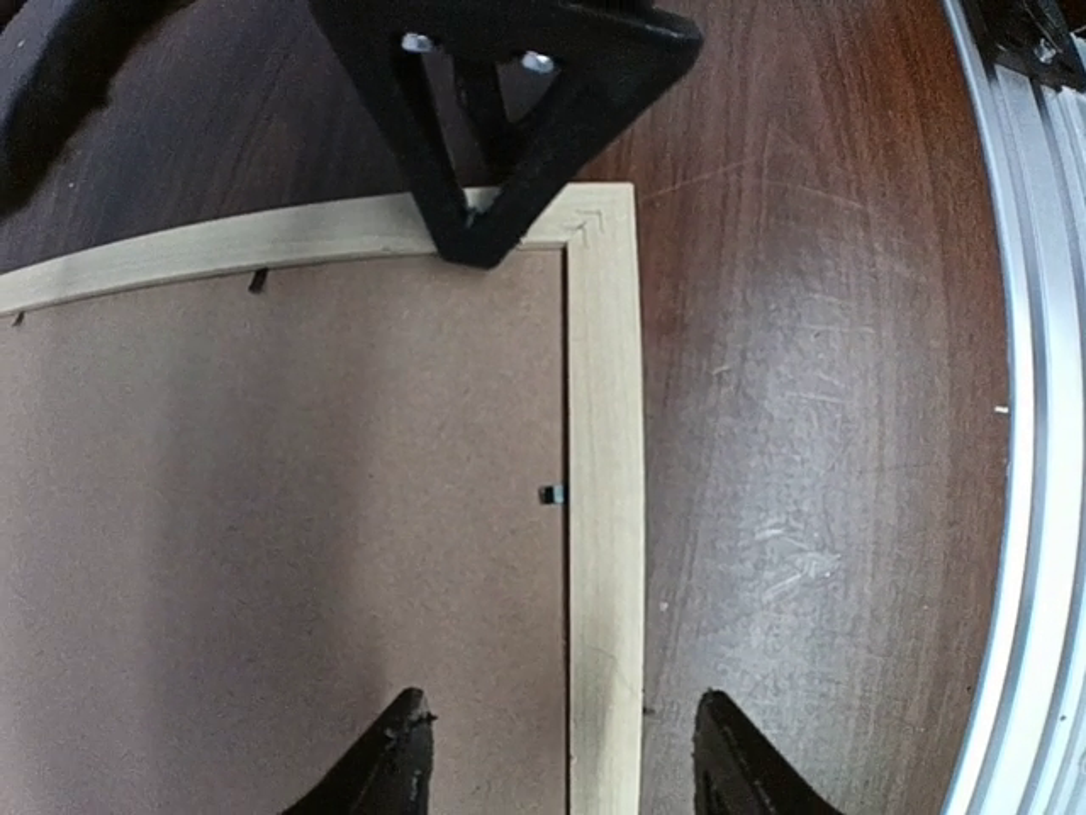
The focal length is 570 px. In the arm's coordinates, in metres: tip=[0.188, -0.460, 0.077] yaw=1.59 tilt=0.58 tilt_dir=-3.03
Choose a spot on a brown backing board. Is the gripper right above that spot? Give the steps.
Brown backing board: at (274, 522)
Spot straight below the gripper: (574, 659)
Error right in the picture ~ -0.085 m
Error up in the picture ~ 0.034 m
Picture right, in the arm's axes = (cos(yaw), sin(yaw)) = (cos(1.59), sin(1.59)) = (-0.019, 1.000)
Picture up, in the arm's axes = (-sin(yaw), cos(yaw)) = (-1.000, -0.019)
Move = error right * picture right + error up * picture up = -0.085 * (-0.019, 1.000) + 0.034 * (-1.000, -0.019) = (-0.032, -0.086) m
Goal = tip + move = (0.188, -0.460) + (-0.032, -0.086) = (0.156, -0.546) m
Distance to move = sqrt((-0.032)**2 + (-0.086)**2) = 0.092 m
Lined up (within 0.02 m)? 0.092 >= 0.02, so no
